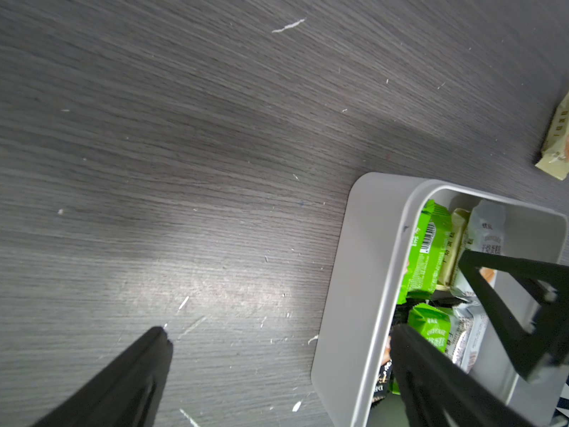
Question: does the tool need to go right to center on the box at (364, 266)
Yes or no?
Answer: Yes

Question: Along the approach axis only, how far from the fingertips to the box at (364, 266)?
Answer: I'd say 6.5cm.

